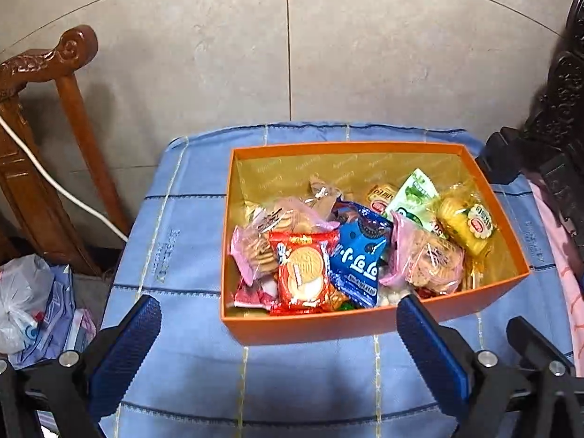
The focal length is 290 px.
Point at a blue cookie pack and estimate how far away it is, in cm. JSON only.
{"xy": [365, 231], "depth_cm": 26.8}
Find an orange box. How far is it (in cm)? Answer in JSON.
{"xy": [264, 174], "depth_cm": 39.6}
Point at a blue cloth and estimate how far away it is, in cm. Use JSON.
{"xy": [313, 434], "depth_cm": 25.4}
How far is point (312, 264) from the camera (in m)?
0.253
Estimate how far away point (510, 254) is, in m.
0.262
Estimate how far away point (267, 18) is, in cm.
36.1
